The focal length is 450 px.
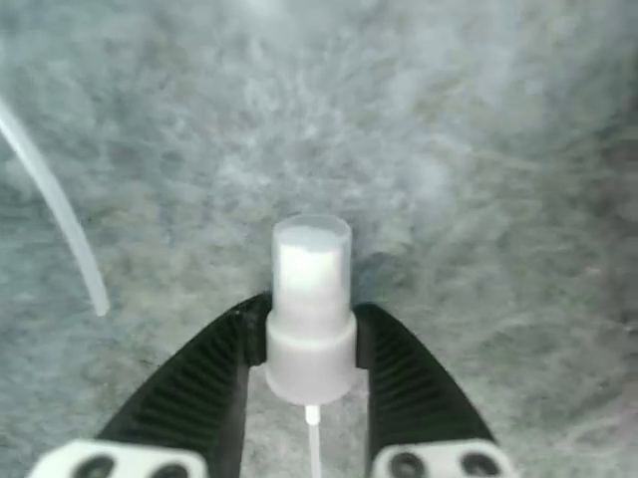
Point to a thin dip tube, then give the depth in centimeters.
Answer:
[55,213], 10.0 centimeters

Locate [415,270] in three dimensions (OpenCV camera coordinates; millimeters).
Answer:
(21, 7, 107)

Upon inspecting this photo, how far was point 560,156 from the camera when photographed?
90 millimetres

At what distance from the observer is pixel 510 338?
11.9 centimetres

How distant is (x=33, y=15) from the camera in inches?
3.06

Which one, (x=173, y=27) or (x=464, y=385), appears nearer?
(x=173, y=27)

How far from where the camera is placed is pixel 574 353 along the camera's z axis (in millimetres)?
121

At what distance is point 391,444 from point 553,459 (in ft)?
0.336

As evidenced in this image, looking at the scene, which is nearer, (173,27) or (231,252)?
(173,27)

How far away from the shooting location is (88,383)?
0.437 feet

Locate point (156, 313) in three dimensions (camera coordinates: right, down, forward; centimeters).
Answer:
(-4.4, 1.9, 11.6)

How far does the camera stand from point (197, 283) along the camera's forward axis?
11.0 centimetres

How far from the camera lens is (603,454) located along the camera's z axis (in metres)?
0.147

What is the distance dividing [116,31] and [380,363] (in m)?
0.084

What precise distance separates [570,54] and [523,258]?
0.147ft

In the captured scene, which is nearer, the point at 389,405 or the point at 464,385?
the point at 389,405

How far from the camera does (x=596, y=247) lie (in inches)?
4.03

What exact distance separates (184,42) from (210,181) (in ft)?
0.090
